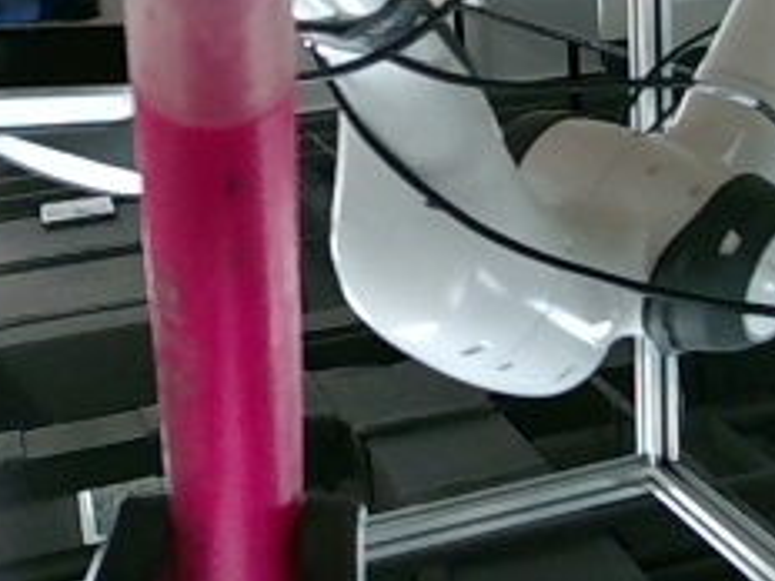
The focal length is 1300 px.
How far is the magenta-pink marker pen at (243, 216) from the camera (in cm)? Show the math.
True size ≈ 1.5 cm
Edge pixels: (143, 221), (300, 214)
Size in pixels = √((300 - 143)² + (221 - 214)²) = 157 px
Depth = focal length × true size / size in pixels = 1300 × 1.5 / 157 = 12.4 cm
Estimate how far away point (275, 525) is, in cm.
14.0
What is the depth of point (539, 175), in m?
0.687
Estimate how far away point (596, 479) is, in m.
1.725
